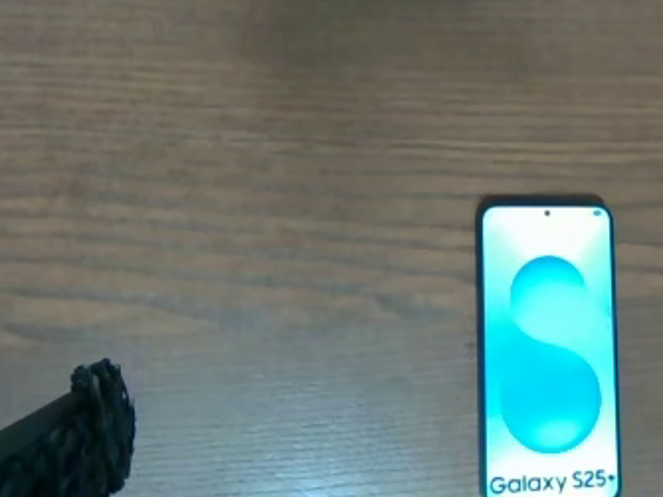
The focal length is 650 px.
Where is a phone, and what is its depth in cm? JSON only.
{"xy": [545, 236], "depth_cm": 34.2}
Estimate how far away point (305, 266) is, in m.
0.33
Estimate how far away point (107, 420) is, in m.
0.09
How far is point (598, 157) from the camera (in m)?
0.36
